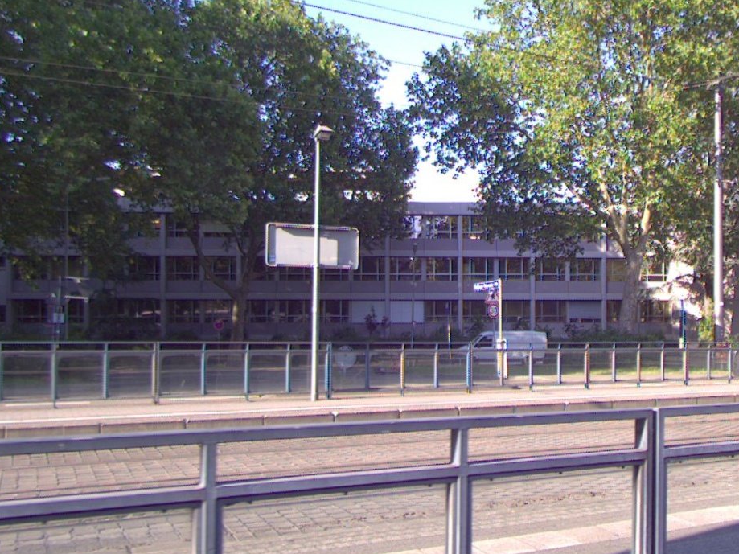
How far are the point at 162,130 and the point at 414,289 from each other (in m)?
36.9

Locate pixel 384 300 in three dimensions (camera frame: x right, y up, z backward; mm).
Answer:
(1284, -1726, -60071)

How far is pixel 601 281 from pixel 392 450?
172 ft

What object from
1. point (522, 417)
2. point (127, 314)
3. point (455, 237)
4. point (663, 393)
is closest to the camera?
point (522, 417)

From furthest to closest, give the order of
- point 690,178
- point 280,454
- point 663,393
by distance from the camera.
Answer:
point 690,178, point 663,393, point 280,454

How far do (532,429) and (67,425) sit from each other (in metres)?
6.08

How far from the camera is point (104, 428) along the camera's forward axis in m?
10.2

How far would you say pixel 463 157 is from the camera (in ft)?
123

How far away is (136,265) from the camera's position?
57499 mm

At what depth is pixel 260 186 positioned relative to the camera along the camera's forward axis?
44905mm

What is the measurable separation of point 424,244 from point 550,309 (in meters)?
10.7

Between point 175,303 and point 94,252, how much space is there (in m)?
29.5

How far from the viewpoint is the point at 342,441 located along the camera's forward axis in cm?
1064

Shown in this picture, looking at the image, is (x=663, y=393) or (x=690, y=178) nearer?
(x=663, y=393)

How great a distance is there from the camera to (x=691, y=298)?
58.3 metres

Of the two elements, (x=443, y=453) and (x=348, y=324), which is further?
(x=348, y=324)

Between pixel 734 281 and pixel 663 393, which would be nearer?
pixel 663 393

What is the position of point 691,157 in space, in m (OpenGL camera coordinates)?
(16.32, 5.91, -38.66)

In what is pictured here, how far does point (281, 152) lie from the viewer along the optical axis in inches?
1775

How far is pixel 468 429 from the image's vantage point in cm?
1128

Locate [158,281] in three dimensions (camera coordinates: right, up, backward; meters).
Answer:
(-15.18, -0.35, -61.34)

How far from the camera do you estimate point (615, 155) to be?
3079cm

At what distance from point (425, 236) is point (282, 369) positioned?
46.9m
